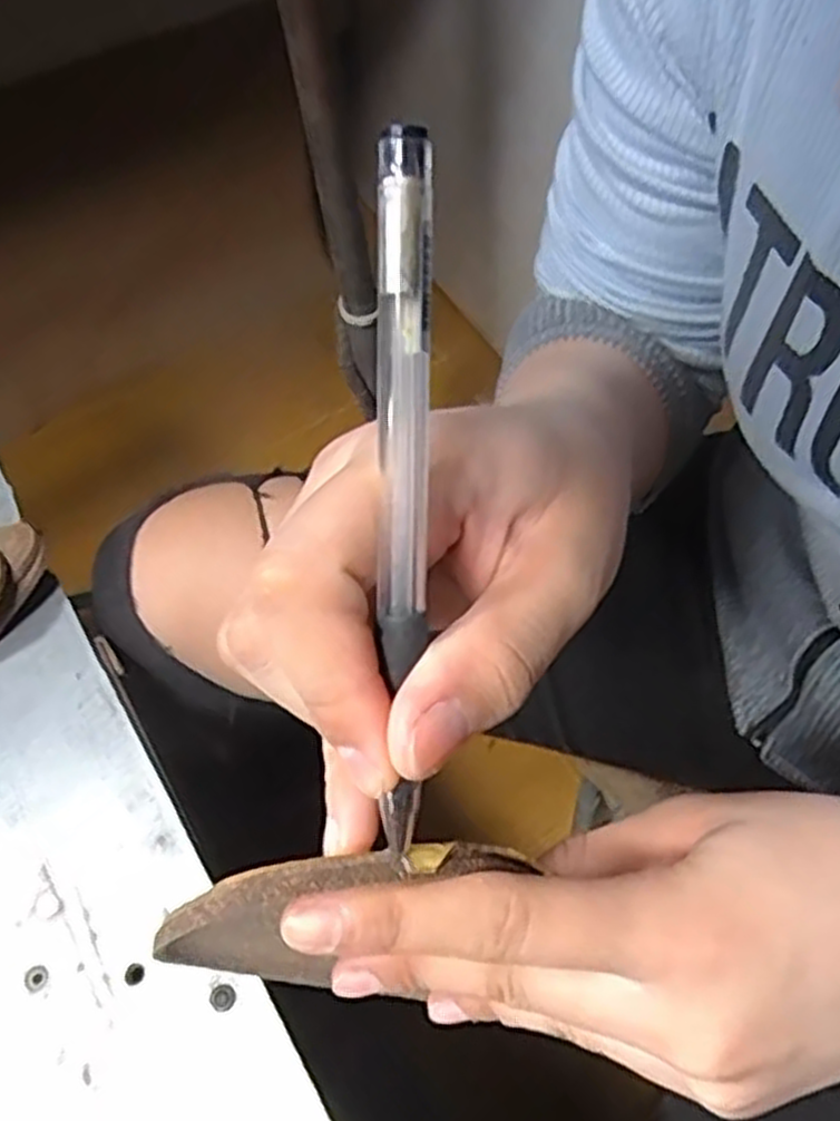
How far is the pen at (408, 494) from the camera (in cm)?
15.9
